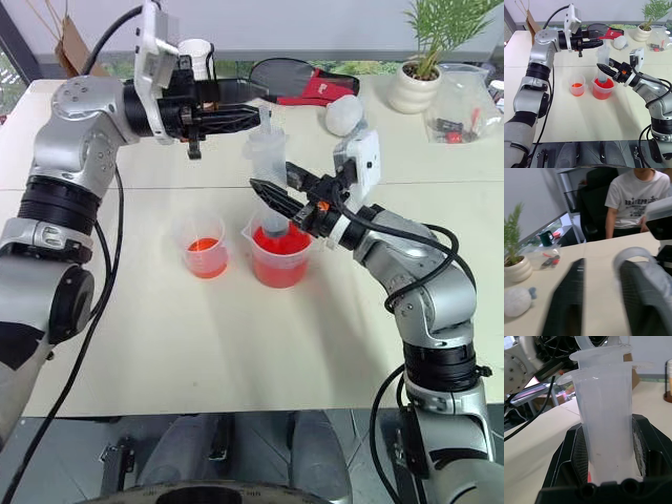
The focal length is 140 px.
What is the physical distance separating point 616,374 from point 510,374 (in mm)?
175

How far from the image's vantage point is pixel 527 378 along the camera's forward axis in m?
0.221

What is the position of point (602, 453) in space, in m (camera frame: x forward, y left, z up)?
(0.090, -0.010, -0.022)

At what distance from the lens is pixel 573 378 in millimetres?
80

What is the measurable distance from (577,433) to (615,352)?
0.052 m

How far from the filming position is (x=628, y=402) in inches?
3.29

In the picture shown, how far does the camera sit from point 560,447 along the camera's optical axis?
7.2 cm

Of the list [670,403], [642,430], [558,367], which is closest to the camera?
[642,430]

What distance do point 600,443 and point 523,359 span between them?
6.73 inches

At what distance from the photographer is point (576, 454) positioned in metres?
0.071

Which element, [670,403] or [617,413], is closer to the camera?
[617,413]

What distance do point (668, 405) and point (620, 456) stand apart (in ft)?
1.379

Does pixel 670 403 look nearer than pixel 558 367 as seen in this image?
No

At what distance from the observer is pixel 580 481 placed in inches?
2.65

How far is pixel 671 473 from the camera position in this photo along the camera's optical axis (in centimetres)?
6.0

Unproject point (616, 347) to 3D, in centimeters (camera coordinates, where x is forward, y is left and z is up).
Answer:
(7.7, -1.6, 4.1)

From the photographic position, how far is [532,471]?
311 millimetres

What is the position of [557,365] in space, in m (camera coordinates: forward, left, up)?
(0.168, 0.036, 0.066)

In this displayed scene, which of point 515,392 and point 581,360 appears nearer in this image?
point 581,360

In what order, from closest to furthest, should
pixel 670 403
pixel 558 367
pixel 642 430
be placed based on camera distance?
pixel 642 430 < pixel 558 367 < pixel 670 403

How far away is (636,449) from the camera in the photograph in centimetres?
8.3

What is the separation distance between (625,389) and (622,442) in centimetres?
3.3
